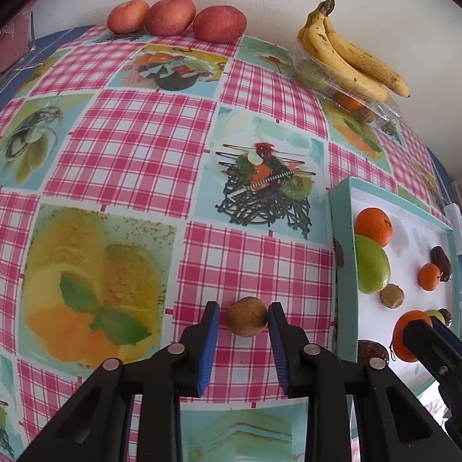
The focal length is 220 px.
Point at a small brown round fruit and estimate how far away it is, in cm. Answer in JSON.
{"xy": [247, 316], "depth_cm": 11.7}
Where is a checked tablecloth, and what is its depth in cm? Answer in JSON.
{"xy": [124, 149], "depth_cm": 13.8}
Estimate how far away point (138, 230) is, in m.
0.13
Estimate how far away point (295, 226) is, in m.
0.17
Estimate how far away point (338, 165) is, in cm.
20.2
